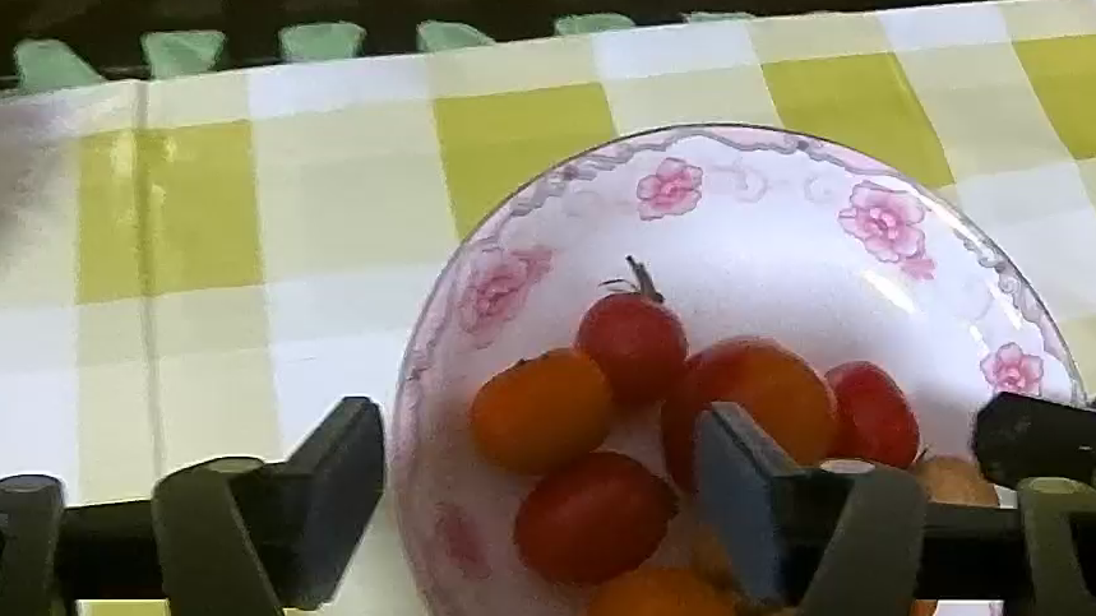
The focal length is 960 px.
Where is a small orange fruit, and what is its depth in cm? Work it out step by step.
Position in the image: (541, 407)
Edges: (476, 447), (608, 379)
Apparent size = √((608 - 476)² + (447 - 379)²) = 148 px
Actual size ≈ 3.4 cm
Depth = focal length · actual size / apparent size = 960 · 3.4 / 148 = 22.1 cm
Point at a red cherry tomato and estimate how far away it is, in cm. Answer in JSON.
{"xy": [633, 348], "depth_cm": 22.8}
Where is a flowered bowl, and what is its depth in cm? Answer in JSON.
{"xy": [804, 158], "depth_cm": 26.6}
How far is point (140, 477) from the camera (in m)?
0.220
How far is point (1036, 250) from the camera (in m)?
0.294
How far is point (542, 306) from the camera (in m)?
0.248
